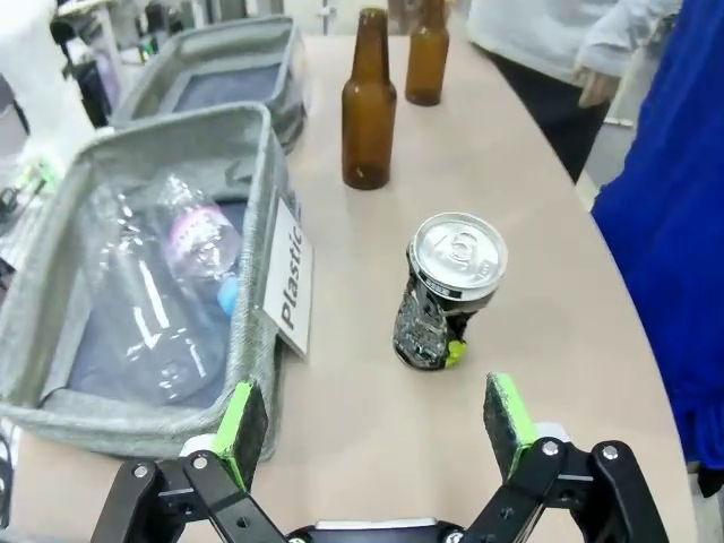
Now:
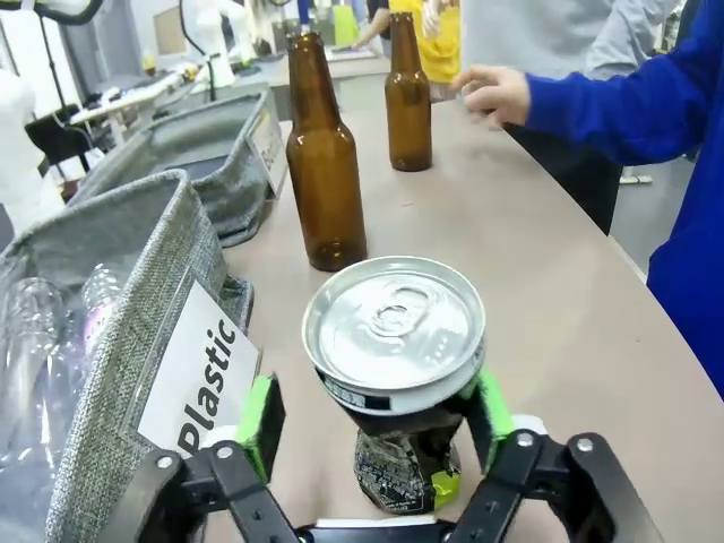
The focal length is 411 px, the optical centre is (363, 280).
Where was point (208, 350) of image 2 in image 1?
[290, 249]
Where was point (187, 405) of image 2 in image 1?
[284, 290]
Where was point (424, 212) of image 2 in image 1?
[433, 145]
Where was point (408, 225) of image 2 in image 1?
[421, 156]
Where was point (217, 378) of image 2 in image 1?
[296, 270]
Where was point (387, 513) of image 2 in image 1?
[415, 368]
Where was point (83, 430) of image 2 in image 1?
[246, 309]
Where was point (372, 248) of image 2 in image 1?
[394, 174]
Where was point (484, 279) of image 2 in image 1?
[478, 209]
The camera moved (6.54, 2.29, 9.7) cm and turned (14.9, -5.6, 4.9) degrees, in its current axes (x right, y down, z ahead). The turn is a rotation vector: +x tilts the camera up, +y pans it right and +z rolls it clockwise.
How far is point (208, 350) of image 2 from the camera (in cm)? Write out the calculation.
In image 1: (290, 249)
Lens distortion: too large to triangulate
Depth ≈ 22.8 cm
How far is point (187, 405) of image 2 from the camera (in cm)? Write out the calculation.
In image 1: (284, 290)
Lens distortion: too large to triangulate
Depth ≈ 19.2 cm
